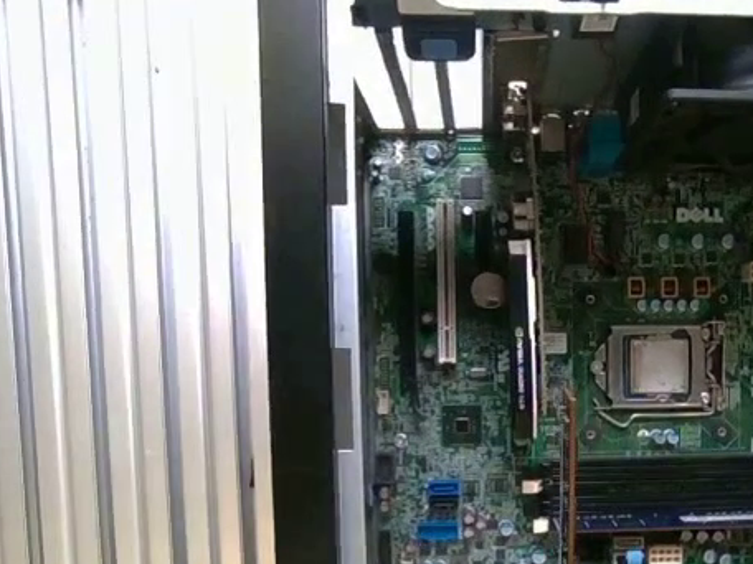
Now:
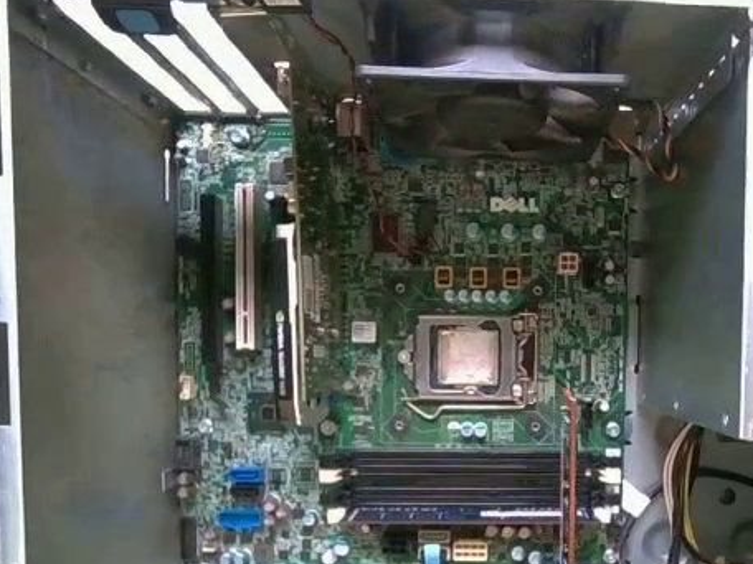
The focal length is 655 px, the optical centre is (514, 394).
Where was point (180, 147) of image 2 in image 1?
[375, 165]
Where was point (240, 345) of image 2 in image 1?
[442, 359]
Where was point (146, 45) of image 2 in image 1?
[394, 68]
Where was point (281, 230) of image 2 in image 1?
[513, 246]
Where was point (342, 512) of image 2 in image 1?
[545, 521]
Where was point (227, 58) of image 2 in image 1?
[467, 79]
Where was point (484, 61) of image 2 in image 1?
out of view
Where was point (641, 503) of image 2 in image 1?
out of view
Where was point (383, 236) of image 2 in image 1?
[574, 249]
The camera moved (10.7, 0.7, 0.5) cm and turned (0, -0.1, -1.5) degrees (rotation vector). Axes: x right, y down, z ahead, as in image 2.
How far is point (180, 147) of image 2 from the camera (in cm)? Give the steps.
Match in image 1: (375, 165)
Lens distortion: small
With the camera's turn undone = (375, 165) rotated by (0, 0.1, 1.5) degrees = (382, 162)
Shift in x = 382 - 180 = 202 px
Pixels from centre = 382 - 514 = -132 px
Depth = (focal length × move right - pixels from centre × move ahead) / shift = (655 × 10.7 - (-132) × 0.5) / 202 = (7008.5 - (-66)) / 202 = 7074.5 / 202 = 35.0 cm
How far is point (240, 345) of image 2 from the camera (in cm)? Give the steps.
Match in image 1: (442, 359)
Lens distortion: small
With the camera's turn undone = (442, 359) rotated by (0, 0.1, 1.5) degrees = (444, 357)
Shift in x = 444 - 240 = 204 px
Pixels from centre = 444 - 514 = -70 px
Depth = (focal length × move right - pixels from centre × move ahead) / shift = (655 × 10.7 - (-70) × 0.5) / 204 = (7008.5 - (-35)) / 204 = 7043.5 / 204 = 34.5 cm
